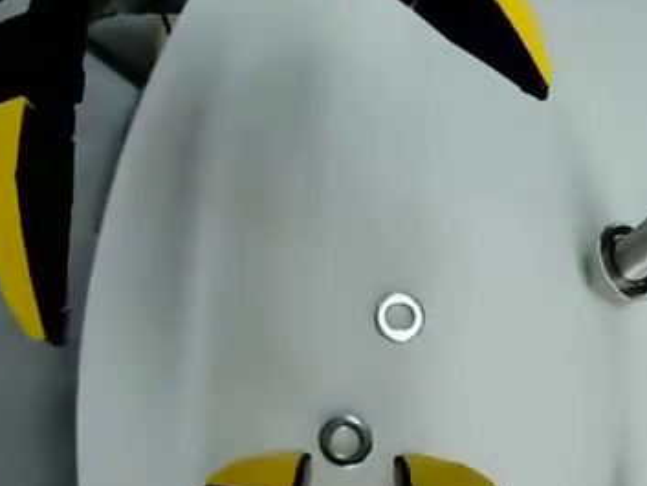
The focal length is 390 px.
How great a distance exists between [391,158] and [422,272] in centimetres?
5.8

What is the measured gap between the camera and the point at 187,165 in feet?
0.624

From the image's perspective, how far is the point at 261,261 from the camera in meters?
0.163

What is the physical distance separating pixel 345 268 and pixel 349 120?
8.1 cm

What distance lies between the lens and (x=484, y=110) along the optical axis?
0.189 metres

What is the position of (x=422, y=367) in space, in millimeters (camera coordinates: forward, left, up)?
(137, -37, -46)

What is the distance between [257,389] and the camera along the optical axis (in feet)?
0.458

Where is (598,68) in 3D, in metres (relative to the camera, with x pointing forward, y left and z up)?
(0.205, -0.191, 0.131)

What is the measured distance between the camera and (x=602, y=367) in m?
0.127

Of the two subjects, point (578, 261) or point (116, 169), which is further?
point (116, 169)

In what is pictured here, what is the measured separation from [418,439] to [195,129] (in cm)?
18.7

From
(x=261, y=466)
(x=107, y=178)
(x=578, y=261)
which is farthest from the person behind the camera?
(x=107, y=178)

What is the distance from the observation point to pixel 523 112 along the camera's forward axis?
18.7 cm

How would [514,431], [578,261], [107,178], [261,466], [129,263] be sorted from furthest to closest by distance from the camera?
[107,178] > [129,263] > [578,261] > [514,431] > [261,466]

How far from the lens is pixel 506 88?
19.6 centimetres

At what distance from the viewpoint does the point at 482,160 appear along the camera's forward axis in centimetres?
17.5

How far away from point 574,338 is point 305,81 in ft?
0.618

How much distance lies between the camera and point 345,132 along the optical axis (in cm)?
18.8

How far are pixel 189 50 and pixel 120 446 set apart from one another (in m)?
0.245

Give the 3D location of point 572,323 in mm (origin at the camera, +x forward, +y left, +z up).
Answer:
(137, -105, -31)

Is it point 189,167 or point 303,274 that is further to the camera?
point 189,167

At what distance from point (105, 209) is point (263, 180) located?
96 millimetres

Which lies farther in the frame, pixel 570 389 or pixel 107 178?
pixel 107 178
